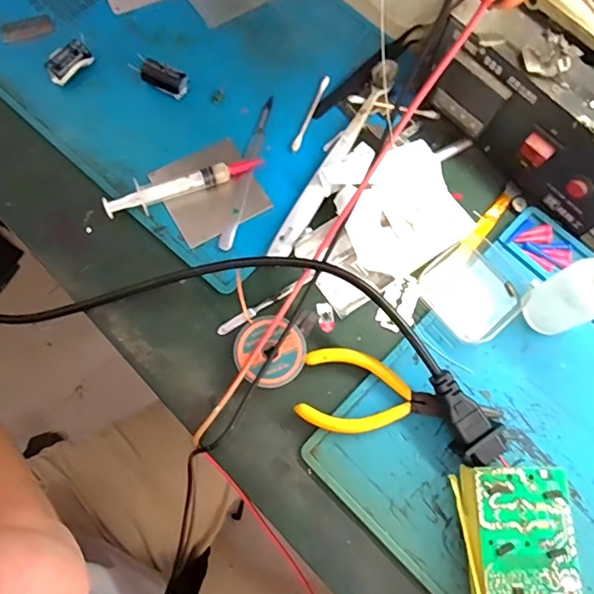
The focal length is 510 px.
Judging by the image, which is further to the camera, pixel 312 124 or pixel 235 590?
pixel 235 590

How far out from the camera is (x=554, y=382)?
0.342 meters

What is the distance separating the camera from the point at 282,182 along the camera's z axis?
371 mm

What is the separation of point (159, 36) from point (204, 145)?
0.343 feet

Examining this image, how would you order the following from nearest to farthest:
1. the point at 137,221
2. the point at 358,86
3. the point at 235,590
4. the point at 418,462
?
the point at 418,462 < the point at 137,221 < the point at 358,86 < the point at 235,590

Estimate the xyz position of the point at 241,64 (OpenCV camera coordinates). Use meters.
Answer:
(-0.044, -0.185, 0.402)

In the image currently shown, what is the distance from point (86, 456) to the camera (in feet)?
1.765

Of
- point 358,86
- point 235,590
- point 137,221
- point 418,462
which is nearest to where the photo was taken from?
point 418,462

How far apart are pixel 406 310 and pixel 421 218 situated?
0.223ft

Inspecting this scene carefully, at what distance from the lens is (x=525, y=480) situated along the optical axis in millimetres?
300

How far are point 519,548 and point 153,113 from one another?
1.248 ft

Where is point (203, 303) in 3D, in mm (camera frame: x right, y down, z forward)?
(-64, 4, 348)

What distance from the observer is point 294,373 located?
32.7cm

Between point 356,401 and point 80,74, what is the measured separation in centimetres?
32.0

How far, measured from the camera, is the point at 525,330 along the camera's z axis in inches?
13.82

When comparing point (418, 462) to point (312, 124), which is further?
point (312, 124)

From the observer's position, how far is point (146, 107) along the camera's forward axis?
387mm

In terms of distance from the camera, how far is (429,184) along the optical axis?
1.229 ft

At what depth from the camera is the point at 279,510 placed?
12.37 inches

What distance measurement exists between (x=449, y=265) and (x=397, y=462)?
141 mm

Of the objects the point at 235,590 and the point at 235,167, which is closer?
the point at 235,167

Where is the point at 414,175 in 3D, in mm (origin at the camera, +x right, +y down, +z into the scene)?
(86, -89, 373)

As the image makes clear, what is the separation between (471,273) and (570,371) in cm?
9.3
